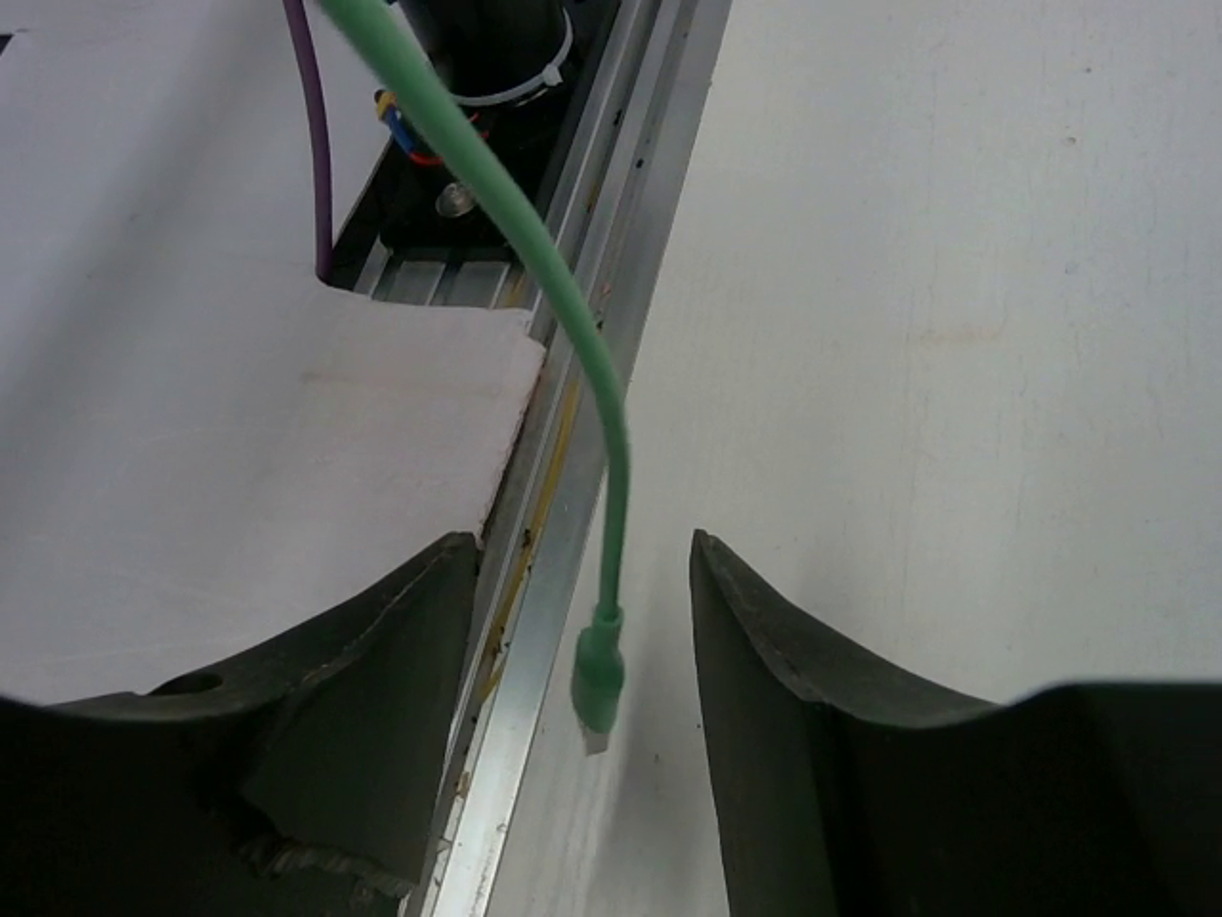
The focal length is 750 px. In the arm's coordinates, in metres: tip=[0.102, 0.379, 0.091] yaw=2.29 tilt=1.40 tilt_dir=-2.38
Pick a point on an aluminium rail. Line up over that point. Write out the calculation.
Aluminium rail: at (631, 191)
Going straight down, the gripper lands at: (654, 655)
Offset right in the image ≈ -0.005 m
Offset up in the image ≈ 0.189 m
Image right, in the arm's axes = (cos(yaw), sin(yaw)) = (cos(2.29), sin(2.29)) = (-0.659, 0.752)
Image up, in the arm's axes = (-sin(yaw), cos(yaw)) = (-0.752, -0.659)
Move = offset right × image right + offset up × image up = -0.005 × (-0.659, 0.752) + 0.189 × (-0.752, -0.659) = (-0.139, -0.128) m
Goal = tip + move = (0.102, 0.379) + (-0.139, -0.128) = (-0.037, 0.251) m
Length of the move = √((-0.139)² + (-0.128)²) = 0.189 m
Lined up already (within 0.02 m)? 0.189 ≥ 0.02, so no
